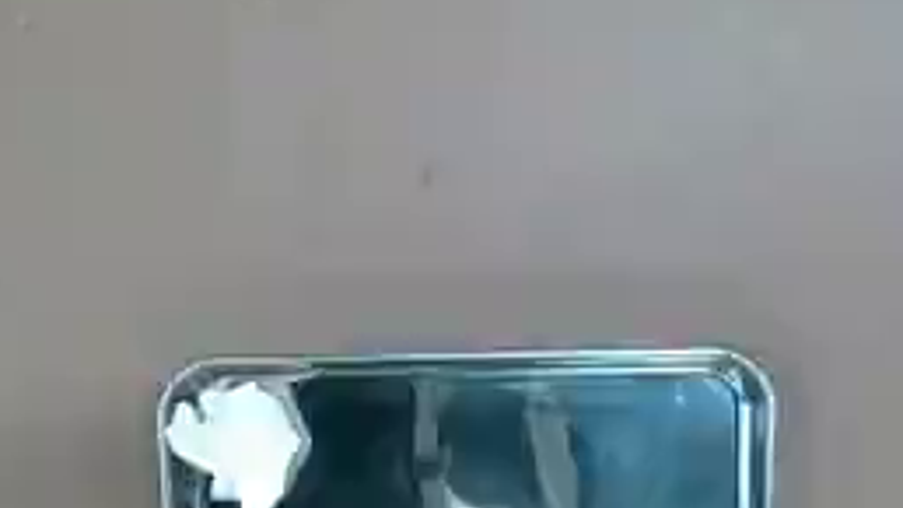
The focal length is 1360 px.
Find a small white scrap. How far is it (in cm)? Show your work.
Pixel: (246, 439)
Edge pixels: (205, 392), (290, 485)
Apparent size = √((290 - 205)² + (485 - 392)²) = 126 px
Real size ≈ 5.5 cm
Depth = focal length · real size / apparent size = 1360 · 5.5 / 126 = 59.4 cm
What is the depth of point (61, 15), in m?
0.57
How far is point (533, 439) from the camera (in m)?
0.60
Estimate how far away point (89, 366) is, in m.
0.60
